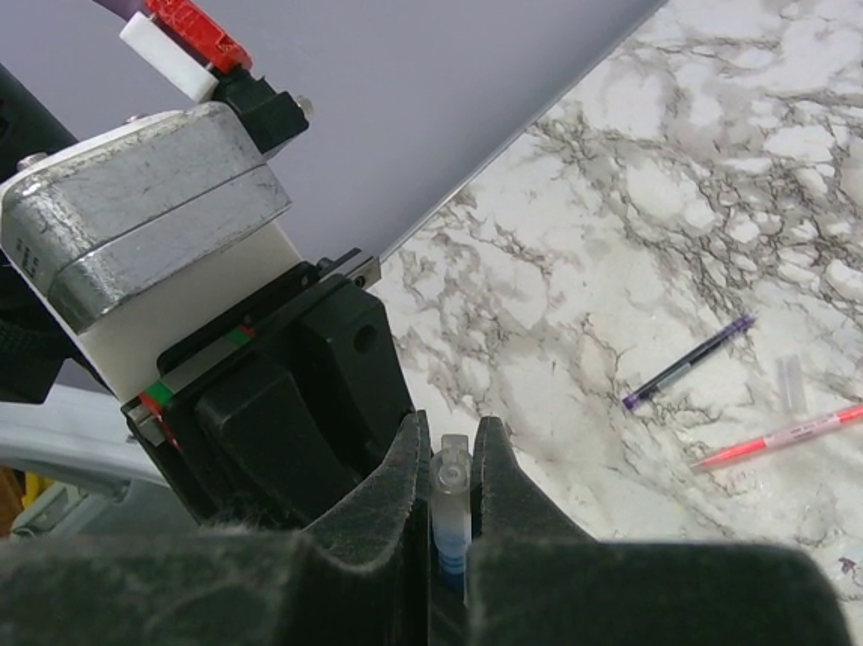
Question: Left or right: which way must the jaws travel to line up with the dark pen located at (744,321)?
Options: left | right
Answer: right

Question: Quick one: is the pink-red pen located at (832,422) leftward of the tool tip?
Options: Yes | No
Answer: No

Question: How far ahead along the tool axis is the pink-red pen located at (832,422) from the TCP?
Options: 24.9 centimeters | 46.4 centimeters | 13.3 centimeters | 7.1 centimeters
Answer: 13.3 centimeters

Question: What advance is still needed to bring the fingertips level with the dark pen located at (744,321)?
Options: 15.9 centimeters | 22.9 centimeters | 33.1 centimeters
Answer: 22.9 centimeters

